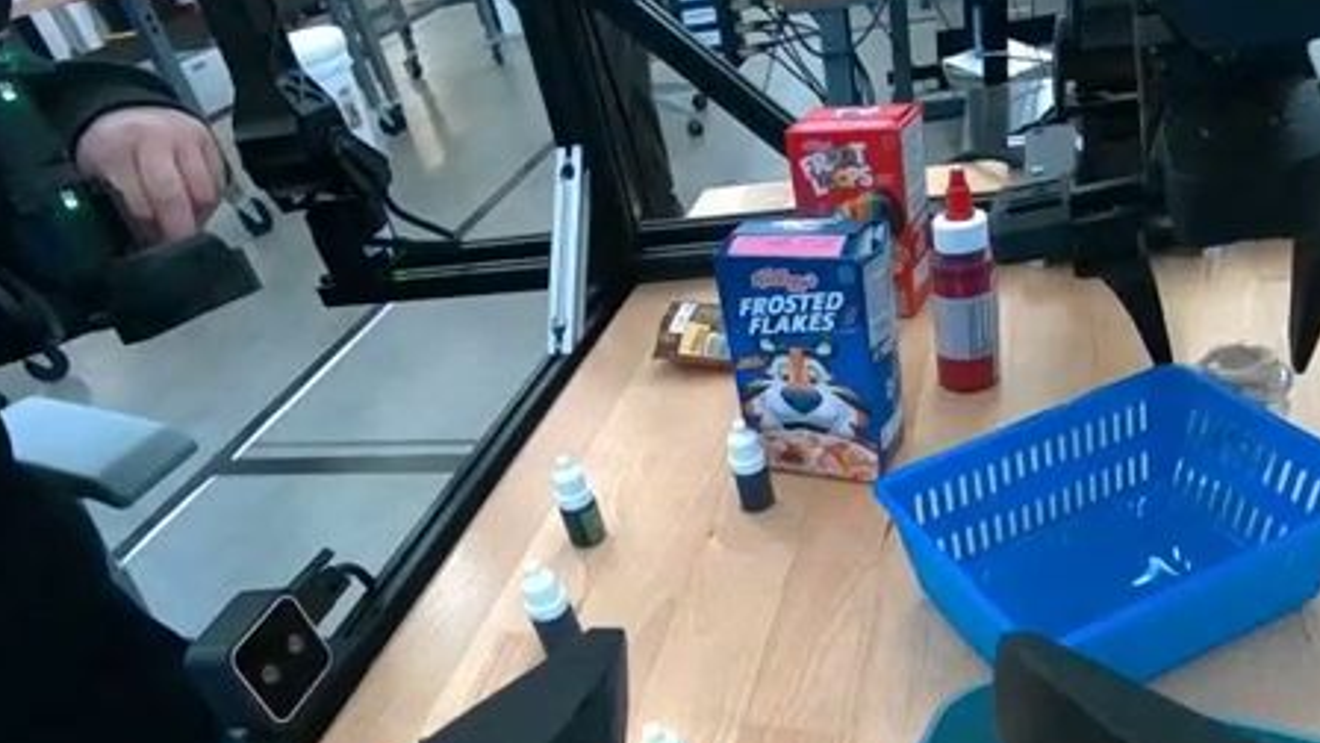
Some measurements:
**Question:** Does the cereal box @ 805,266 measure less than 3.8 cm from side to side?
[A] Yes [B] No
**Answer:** B

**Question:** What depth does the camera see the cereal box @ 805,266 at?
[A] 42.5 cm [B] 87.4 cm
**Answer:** A

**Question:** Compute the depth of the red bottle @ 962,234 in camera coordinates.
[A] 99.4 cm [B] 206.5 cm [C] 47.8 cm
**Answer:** C

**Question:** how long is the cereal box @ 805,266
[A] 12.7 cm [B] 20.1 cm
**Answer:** A

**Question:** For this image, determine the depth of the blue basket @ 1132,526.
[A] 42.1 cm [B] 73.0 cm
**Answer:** A

